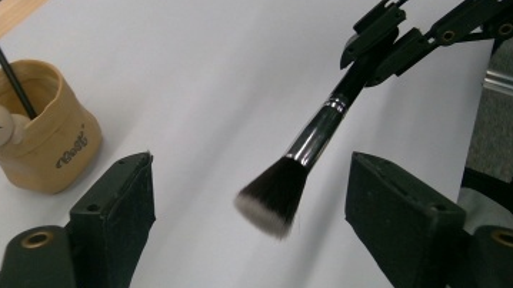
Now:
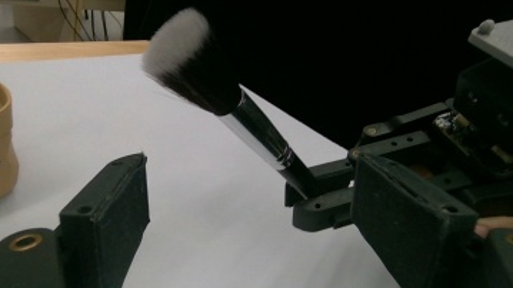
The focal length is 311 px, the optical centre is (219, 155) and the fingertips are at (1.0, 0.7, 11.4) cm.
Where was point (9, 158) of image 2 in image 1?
[87, 118]
